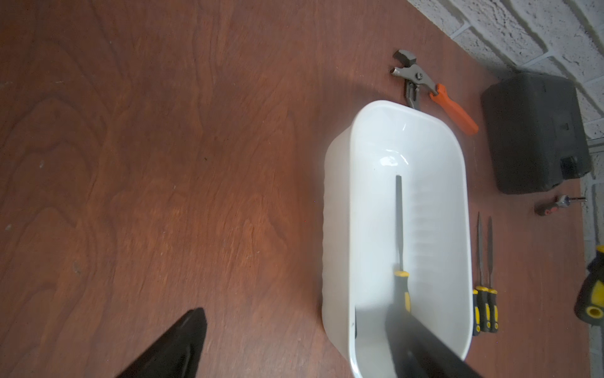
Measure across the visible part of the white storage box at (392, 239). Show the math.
Real span ≈ 16.4 cm
Edge pixels: (323, 239), (469, 239)
Apparent span = 469 − 323 = 146 px
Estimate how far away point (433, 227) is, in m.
0.265
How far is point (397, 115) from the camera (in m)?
0.225
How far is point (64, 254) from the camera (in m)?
0.151
